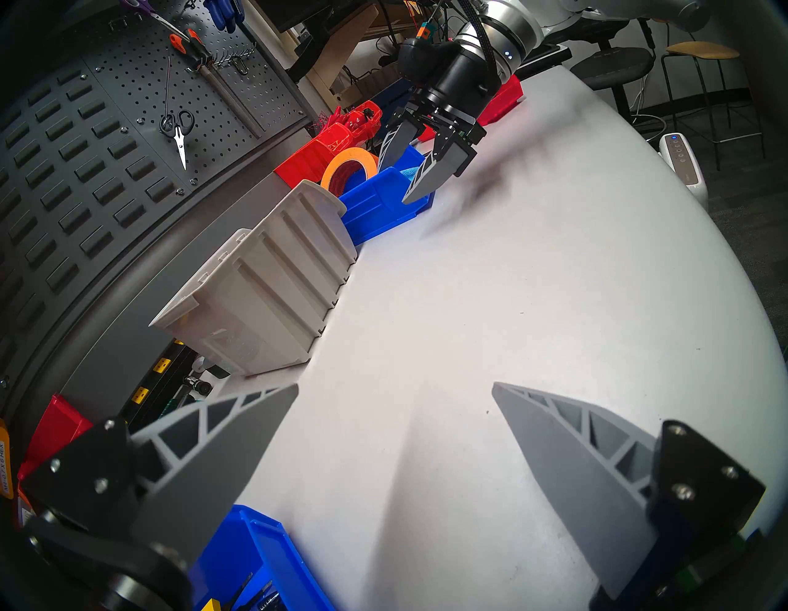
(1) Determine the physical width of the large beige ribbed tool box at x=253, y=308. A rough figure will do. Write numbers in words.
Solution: Two hundred thirty-four millimetres
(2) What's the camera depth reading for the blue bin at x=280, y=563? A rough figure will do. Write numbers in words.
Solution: One hundred twenty-nine millimetres
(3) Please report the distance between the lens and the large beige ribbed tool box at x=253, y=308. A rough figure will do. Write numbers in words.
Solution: Two hundred sixty-two millimetres
